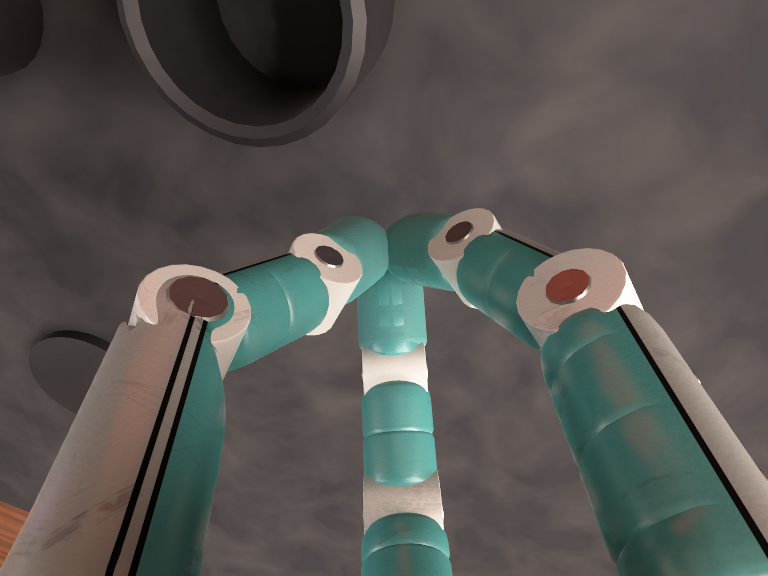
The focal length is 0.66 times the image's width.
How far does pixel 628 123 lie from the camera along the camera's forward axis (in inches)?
7.06

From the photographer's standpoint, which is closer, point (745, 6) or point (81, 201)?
point (745, 6)

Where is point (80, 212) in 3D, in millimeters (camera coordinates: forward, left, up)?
(236, 140, 35)

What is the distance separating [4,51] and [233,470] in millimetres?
255

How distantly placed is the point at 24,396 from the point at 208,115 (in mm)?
275

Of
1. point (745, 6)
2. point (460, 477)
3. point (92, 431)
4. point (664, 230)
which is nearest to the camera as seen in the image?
point (92, 431)

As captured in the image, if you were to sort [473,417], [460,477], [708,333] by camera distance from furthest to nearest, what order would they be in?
[460,477], [473,417], [708,333]

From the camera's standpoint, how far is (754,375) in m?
0.23

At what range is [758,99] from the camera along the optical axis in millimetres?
169

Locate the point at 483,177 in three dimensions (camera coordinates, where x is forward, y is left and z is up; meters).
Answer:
(0.198, -0.038, 0.043)

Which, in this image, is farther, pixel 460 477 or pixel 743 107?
pixel 460 477

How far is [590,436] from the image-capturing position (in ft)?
0.21

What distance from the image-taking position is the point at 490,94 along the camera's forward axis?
0.18m

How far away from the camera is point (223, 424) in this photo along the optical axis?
73mm

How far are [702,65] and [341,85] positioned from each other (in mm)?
120

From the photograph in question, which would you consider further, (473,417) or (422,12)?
(473,417)

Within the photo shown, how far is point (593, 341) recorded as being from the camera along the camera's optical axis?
0.07 meters

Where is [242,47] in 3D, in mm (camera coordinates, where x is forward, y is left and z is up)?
(181, 50, 85)

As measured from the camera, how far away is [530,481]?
295mm

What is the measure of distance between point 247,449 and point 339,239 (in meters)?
0.24

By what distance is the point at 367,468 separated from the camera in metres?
0.12

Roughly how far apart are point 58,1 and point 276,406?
0.21 metres

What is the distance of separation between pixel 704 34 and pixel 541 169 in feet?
0.21
